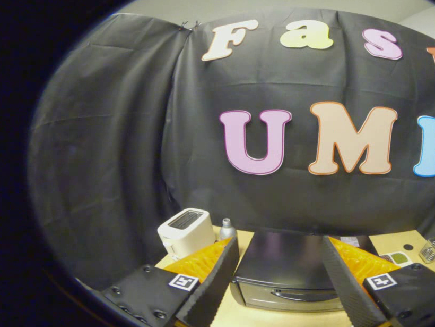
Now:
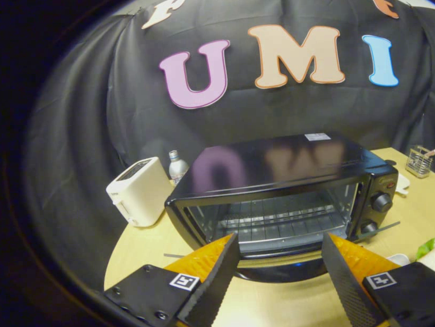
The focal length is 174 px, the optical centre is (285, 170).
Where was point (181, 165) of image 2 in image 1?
[230, 230]
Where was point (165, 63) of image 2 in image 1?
[225, 116]
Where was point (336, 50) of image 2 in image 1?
[389, 138]
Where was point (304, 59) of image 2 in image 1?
[358, 149]
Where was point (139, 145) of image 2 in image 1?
[190, 188]
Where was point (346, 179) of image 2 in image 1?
hidden
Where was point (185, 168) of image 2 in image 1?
[233, 233]
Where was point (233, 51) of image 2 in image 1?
[293, 126]
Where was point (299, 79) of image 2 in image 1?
[349, 169]
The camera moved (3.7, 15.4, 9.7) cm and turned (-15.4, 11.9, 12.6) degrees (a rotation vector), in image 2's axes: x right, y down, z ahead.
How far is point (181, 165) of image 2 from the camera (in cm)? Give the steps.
Match in image 1: (230, 230)
Lens distortion: too large to triangulate
Depth ~ 40.1 cm
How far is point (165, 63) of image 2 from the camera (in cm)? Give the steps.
Match in image 1: (225, 116)
Lens distortion: too large to triangulate
Depth ~ 43.2 cm
